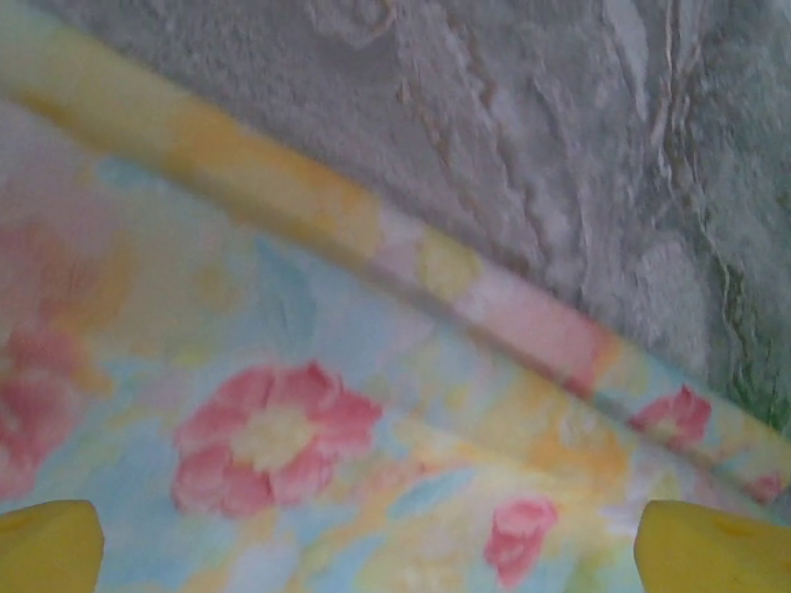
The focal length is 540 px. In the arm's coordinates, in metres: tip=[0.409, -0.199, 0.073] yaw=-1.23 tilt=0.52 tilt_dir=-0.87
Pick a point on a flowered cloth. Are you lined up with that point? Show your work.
Flowered cloth: at (271, 437)
Going straight down, the gripper lands at: (276, 425)
Gap right in the picture ≈ -0.001 m
Gap up in the picture ≈ -0.004 m
Picture right, in the arm's axes = (cos(yaw), sin(yaw)) = (cos(-1.23), sin(-1.23)) = (0.334, -0.942)
Picture up, in the arm's axes = (-sin(yaw), cos(yaw)) = (0.942, 0.334)
Move = gap right × picture right + gap up × picture up = -0.001 × (0.334, -0.942) + (-0.004) × (0.942, 0.334) = (-0.004, 0.000) m
Target = tip + move = (0.409, -0.199) + (-0.004, 0.000) = (0.405, -0.199) m
Length of the move = √((-0.004)² + 0.000²) = 0.004 m
Lined up (within 0.02 m)? 0.004 < 0.02, so yes
